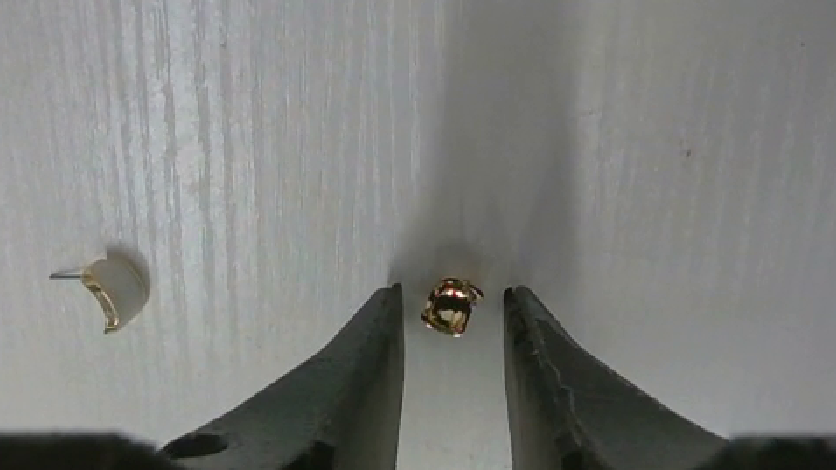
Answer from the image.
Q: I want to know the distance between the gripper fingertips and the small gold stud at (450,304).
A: 0.001m.
